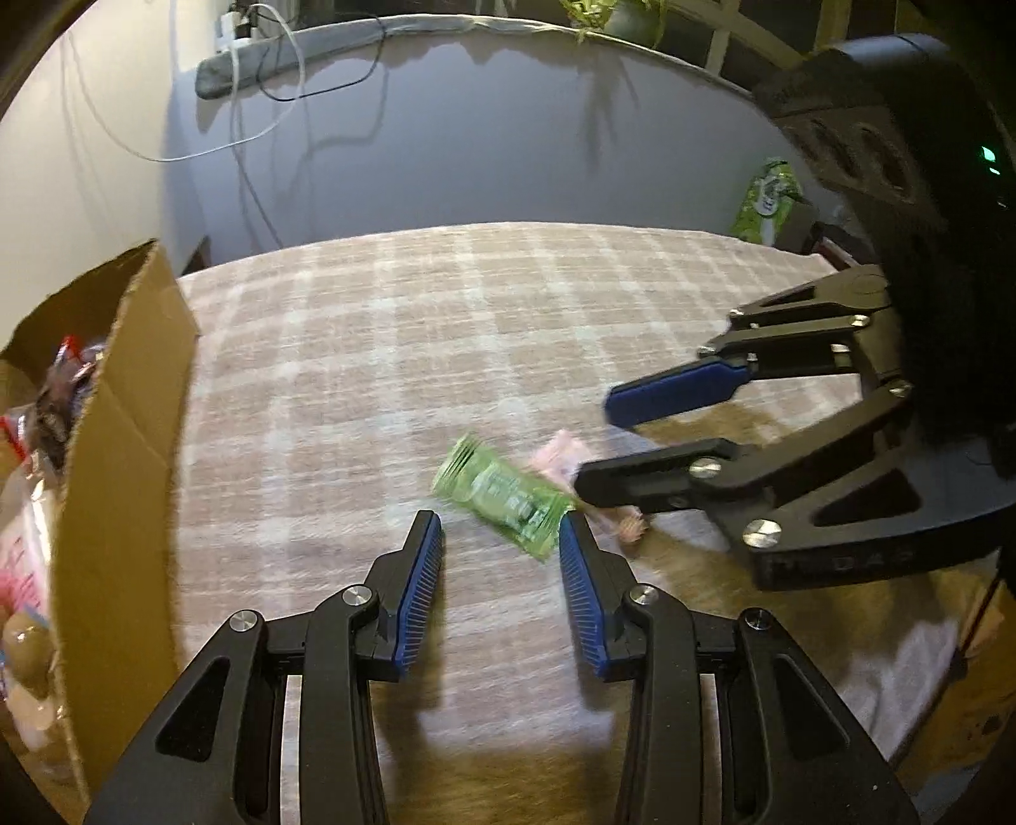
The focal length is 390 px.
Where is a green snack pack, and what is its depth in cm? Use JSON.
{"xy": [524, 508], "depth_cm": 12.9}
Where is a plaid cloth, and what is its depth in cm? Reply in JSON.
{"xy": [347, 362], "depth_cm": 16.5}
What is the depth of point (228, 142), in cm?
37.9
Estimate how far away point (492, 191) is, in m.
0.60
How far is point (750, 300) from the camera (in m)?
0.24
